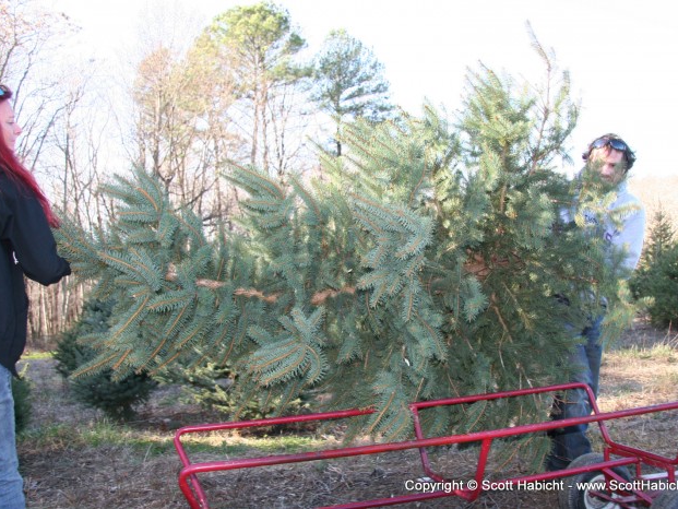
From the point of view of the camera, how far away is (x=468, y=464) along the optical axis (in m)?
4.24

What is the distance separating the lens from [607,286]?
103 inches

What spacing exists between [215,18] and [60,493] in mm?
24804

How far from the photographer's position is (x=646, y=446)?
4.50 m

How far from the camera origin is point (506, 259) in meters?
2.86

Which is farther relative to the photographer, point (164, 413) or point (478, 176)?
point (164, 413)

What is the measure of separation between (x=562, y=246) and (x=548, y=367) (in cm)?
61

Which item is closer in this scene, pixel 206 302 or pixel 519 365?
pixel 206 302

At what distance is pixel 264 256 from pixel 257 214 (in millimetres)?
170

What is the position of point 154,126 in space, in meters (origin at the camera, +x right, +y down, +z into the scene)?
(-6.11, -4.25, 20.47)

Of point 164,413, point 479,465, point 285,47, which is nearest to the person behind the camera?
point 479,465

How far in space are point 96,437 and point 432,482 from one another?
120 inches

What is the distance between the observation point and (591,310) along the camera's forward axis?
2878 millimetres

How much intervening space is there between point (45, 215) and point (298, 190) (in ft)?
3.14

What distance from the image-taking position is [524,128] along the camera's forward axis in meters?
2.65

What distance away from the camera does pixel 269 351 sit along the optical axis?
7.12 ft

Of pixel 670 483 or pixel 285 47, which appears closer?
pixel 670 483

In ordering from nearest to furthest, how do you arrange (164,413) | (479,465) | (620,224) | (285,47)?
(479,465)
(620,224)
(164,413)
(285,47)

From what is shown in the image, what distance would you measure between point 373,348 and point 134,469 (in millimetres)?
2493

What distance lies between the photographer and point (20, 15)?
14672mm

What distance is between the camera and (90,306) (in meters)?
7.19

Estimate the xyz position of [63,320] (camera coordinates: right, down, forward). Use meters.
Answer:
(-9.24, 2.22, 20.82)

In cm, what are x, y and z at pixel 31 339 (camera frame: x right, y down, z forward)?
(-1050, 289, 2116)
